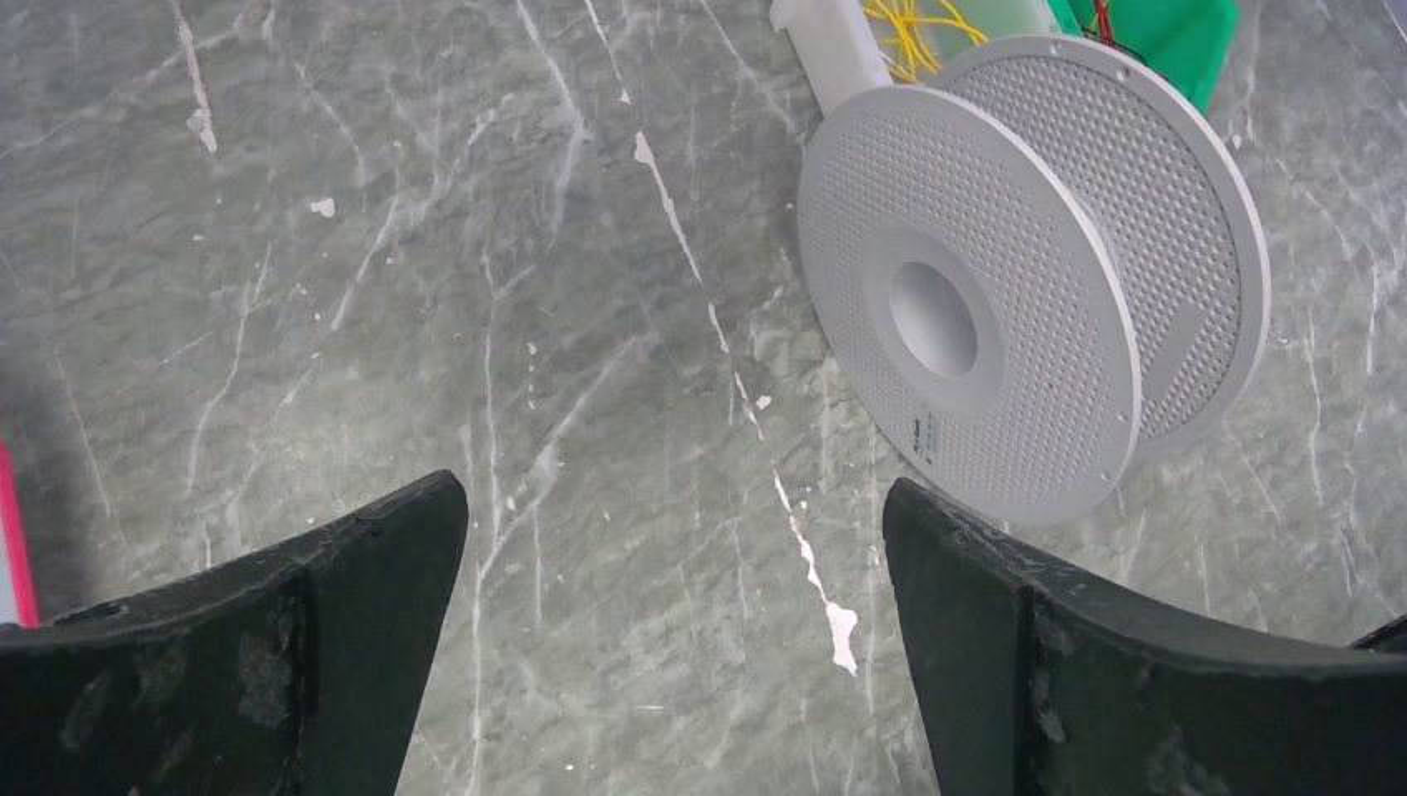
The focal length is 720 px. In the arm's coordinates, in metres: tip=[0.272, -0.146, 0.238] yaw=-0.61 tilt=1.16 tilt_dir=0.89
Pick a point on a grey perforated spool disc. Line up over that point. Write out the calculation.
Grey perforated spool disc: at (959, 272)
Going straight down, the gripper lands at: (615, 550)
Offset right in the picture ≈ 0.121 m
Offset up in the picture ≈ 0.102 m
Picture right, in the arm's axes = (cos(yaw), sin(yaw)) = (cos(-0.61), sin(-0.61)) = (0.820, -0.573)
Picture up, in the arm's axes = (-sin(yaw), cos(yaw)) = (0.573, 0.820)
Move = offset right × picture right + offset up × picture up = 0.121 × (0.820, -0.573) + 0.102 × (0.573, 0.820) = (0.158, 0.014) m
Target = tip + move = (0.272, -0.146) + (0.158, 0.014) = (0.430, -0.132) m
Distance to move = √(0.158² + 0.014²) = 0.159 m
Lined up before the move (within 0.02 m)? 0.159 ≥ 0.02, so no
